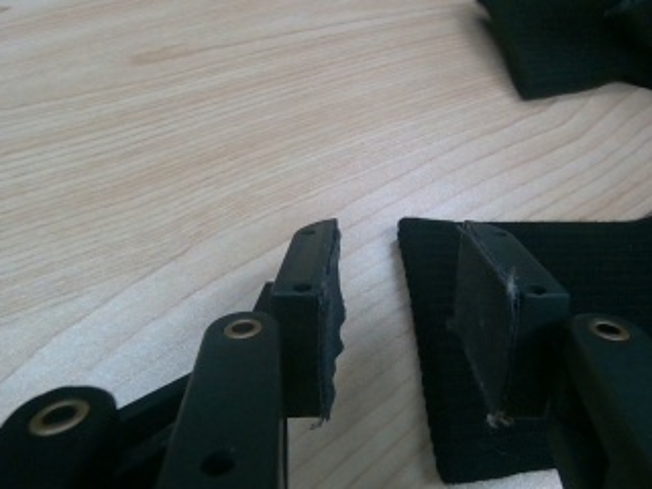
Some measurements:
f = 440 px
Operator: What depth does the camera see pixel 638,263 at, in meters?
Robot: approx. 0.135 meters
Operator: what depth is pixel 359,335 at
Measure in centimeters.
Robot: approx. 12.9 centimeters
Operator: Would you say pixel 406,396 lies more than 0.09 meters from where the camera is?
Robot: yep
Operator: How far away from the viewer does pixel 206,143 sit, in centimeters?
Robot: approx. 16.4 centimeters
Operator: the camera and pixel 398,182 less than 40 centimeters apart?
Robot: yep
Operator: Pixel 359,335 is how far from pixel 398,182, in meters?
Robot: approx. 0.060 meters
